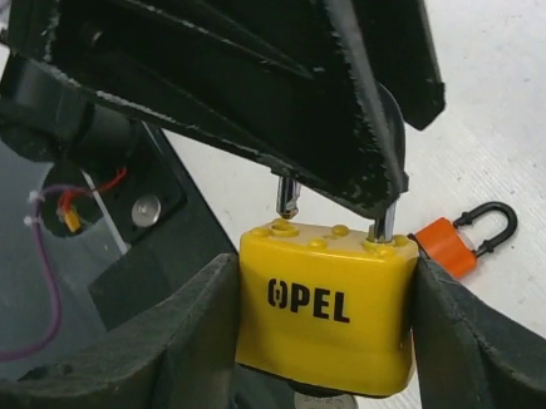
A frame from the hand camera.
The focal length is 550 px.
**Depth check: which is nearer the camera, the point at (186, 8) or the point at (540, 58)?
[A] the point at (540, 58)
[B] the point at (186, 8)**
B

**What's the depth of the point at (214, 321) in this frame?
[A] 0.108 m
[B] 0.051 m**
A

**Compute the depth of the point at (240, 323) in camera coordinates.
[A] 0.293 m
[B] 0.636 m
[C] 0.135 m**
C

**Looking at this photo, what's the depth of the point at (111, 354)?
[A] 0.178 m
[B] 0.083 m**
B

**Calculate the distance from the point at (29, 328) to the point at (111, 354).
[A] 1.303 m
[B] 0.501 m
[C] 0.808 m**
B

**Distance of the point at (342, 149) from the lens?
[A] 0.021 m
[B] 0.121 m
[C] 0.068 m
[D] 0.038 m**
B

**Checking: how far is the point at (29, 328) from my camera right now?
[A] 0.287 m
[B] 0.990 m
[C] 0.154 m
[D] 0.533 m**
D

**distance the point at (342, 149) and the point at (214, 321)
[A] 0.067 m
[B] 0.032 m
[C] 0.046 m
[D] 0.022 m**
C

